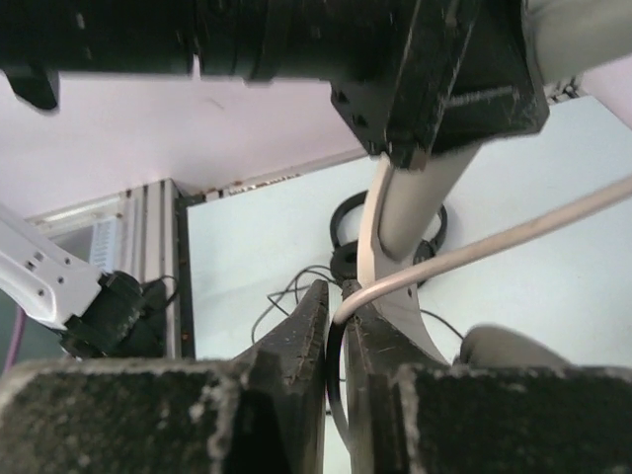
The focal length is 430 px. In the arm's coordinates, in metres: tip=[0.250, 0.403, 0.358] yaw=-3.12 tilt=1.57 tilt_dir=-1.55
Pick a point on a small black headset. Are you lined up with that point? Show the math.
Small black headset: at (343, 261)
Where the gripper would land if lowered vertically: below the picture
Offset right in the picture ≈ -0.031 m
Offset up in the picture ≈ 0.234 m
Picture right, in the arm's axes = (cos(yaw), sin(yaw)) = (cos(-3.12), sin(-3.12)) = (-1.000, -0.022)
Picture up, in the arm's axes = (-sin(yaw), cos(yaw)) = (0.022, -1.000)
Move = offset right × picture right + offset up × picture up = -0.031 × (-1.000, -0.022) + 0.234 × (0.022, -1.000) = (0.036, -0.233) m
Goal = tip + move = (0.250, 0.403) + (0.036, -0.233) = (0.286, 0.170) m
Length of the move = √(0.036² + (-0.233)²) = 0.236 m
Lined up (within 0.02 m)? 0.236 ≥ 0.02, so no
